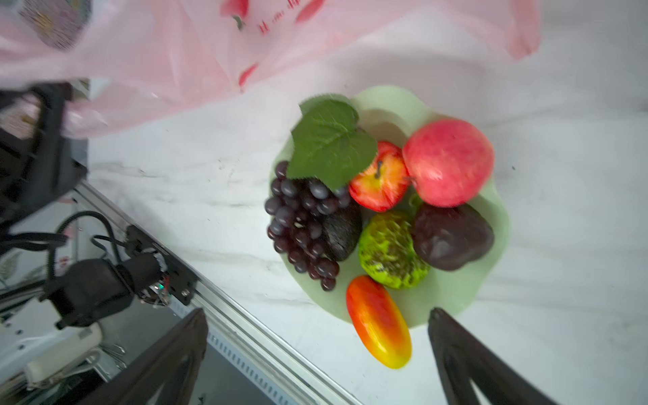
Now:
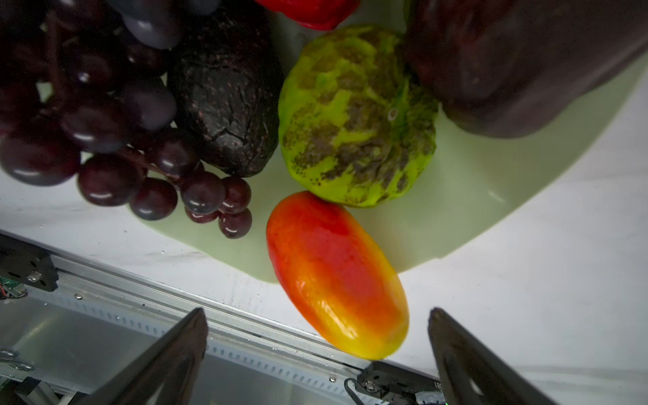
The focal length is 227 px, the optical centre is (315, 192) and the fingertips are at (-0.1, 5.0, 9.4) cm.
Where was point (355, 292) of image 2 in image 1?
[385, 324]
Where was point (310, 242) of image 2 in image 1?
[367, 297]
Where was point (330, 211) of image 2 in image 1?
[377, 286]
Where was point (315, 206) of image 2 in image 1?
[371, 282]
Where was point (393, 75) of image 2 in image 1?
[407, 237]
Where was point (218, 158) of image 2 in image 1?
[330, 252]
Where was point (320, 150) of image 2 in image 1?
[376, 260]
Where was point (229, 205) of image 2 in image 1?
[330, 274]
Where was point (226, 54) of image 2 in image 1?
[344, 216]
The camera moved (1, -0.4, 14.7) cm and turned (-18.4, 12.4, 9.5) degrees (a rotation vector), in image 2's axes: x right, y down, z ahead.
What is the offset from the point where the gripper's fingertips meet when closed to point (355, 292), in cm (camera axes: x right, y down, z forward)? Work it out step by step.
Same point in image 1: (385, 324)
Lens distortion: small, but non-square pixels can throw off triangulation
Depth ≈ 8.5 cm
Right of the camera ≈ 1.5 cm
Down from the camera ≈ 3.5 cm
From the fingertips = (right, down, depth) - fingertips = (1.5, 3.5, 8.5) - (-0.1, 5.0, 9.4) = (1.6, -1.5, -0.9) cm
Would the fingertips close on that exact spot? maybe
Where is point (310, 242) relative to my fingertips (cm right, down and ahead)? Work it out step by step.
Same point in image 1: (367, 297)
Lens distortion: small, but non-square pixels can throw off triangulation
Depth ≈ 9.0 cm
Right of the camera = (x - centre x) * depth / focal length = (310 - 315) * 9.0 / 227 = -0.2 cm
Down from the camera = (y - centre y) * depth / focal length = (242 - 192) * 9.0 / 227 = 2.0 cm
From the fingertips = (right, down, depth) - fingertips = (-0.2, 2.0, 9.0) - (-0.1, 5.0, 9.4) = (-0.1, -3.0, -0.4) cm
Would the fingertips close on that exact spot? no
